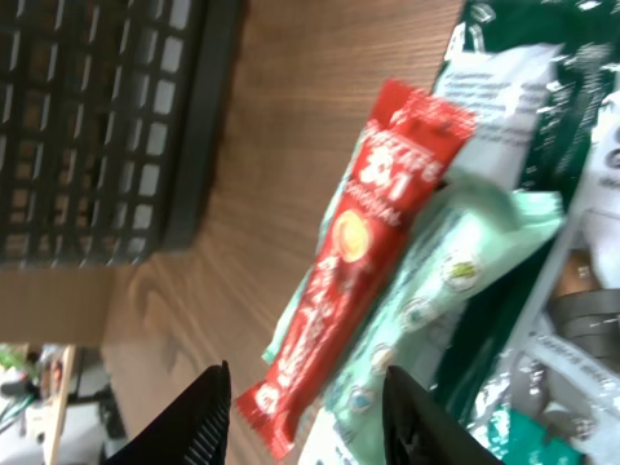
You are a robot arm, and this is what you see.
the pale green packet at (486, 226) along-axis offset from the gripper tips (cm): 4.2
the red sachet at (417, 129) lateral position vs fingertips (cm): right: 3.3
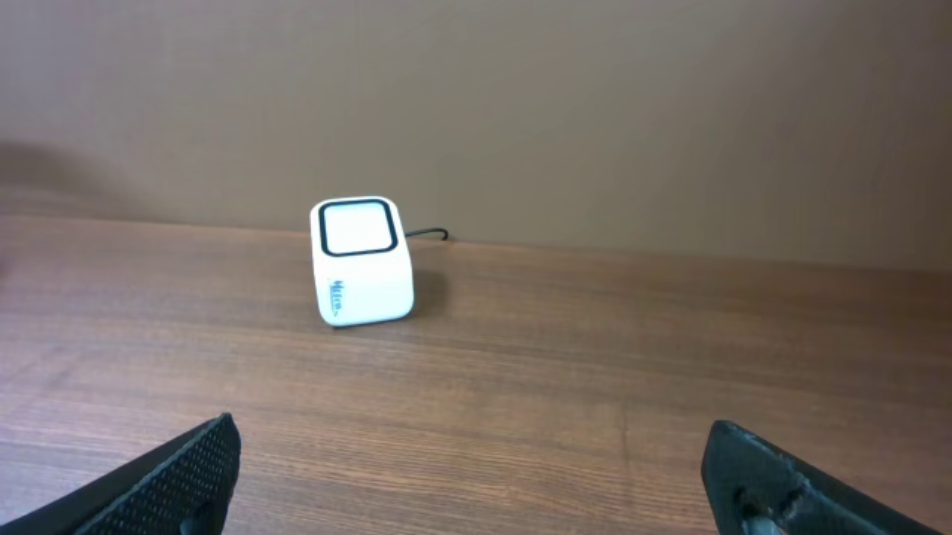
the white scanner along-axis offset from the gripper tips (cm): 36.5
the white scanner lateral position vs fingertips (cm): left: 11.1
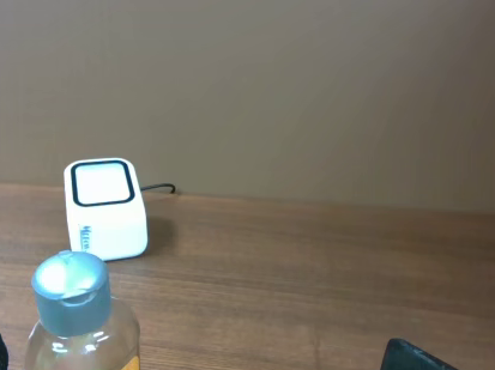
the yellow bottle along-axis offset from the gripper tips (cm): 5.0
the yellow bottle lateral position vs fingertips (cm): left: 4.7
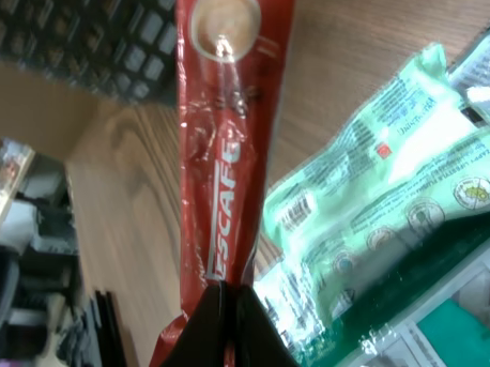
the red sachet along-axis offset from the gripper tips (cm): 1.8
the pale green packet lateral position vs fingertips (cm): right: 7.7
